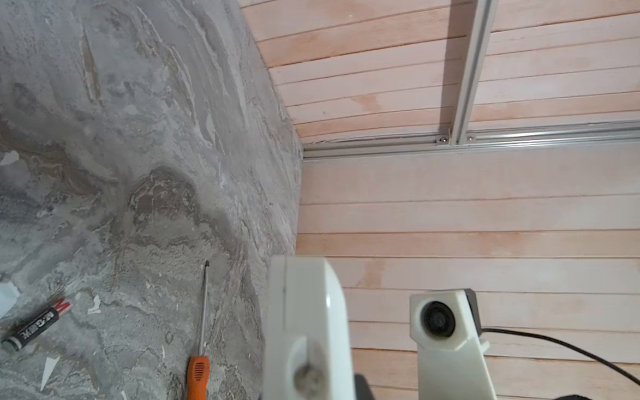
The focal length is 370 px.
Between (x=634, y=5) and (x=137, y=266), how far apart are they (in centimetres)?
78.0

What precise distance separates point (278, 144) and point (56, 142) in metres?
0.49

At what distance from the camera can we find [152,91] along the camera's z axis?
35.2 centimetres

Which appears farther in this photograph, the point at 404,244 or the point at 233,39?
the point at 404,244

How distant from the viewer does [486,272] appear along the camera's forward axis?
0.79 meters

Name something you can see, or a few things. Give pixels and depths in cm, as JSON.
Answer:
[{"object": "held remote", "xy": [305, 362], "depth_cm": 7.0}]

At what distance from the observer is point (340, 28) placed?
2.091 feet

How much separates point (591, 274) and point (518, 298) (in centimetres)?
14.9

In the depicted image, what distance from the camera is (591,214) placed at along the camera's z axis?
31.01 inches

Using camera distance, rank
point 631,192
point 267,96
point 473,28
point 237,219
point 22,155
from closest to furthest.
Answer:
point 22,155, point 237,219, point 473,28, point 267,96, point 631,192

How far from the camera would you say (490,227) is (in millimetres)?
823

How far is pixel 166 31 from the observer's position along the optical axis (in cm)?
37.6

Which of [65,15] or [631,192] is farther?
[631,192]

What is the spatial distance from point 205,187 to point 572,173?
793mm

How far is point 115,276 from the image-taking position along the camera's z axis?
0.30 meters

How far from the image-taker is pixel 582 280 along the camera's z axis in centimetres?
75.3

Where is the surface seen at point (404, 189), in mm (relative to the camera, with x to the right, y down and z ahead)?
(201, -24, 892)

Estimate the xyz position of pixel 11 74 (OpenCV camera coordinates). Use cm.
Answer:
(-19.2, -7.3, 22.2)
